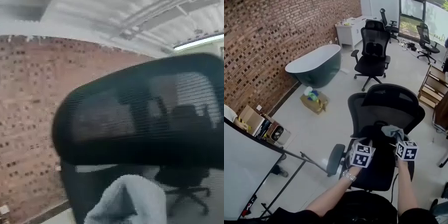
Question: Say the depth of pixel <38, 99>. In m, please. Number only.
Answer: 1.88

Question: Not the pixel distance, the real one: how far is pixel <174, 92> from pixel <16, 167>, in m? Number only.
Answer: 1.95

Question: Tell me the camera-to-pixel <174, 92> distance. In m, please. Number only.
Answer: 0.17

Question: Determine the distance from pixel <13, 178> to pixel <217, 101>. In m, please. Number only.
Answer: 2.02

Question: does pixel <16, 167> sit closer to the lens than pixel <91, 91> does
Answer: No

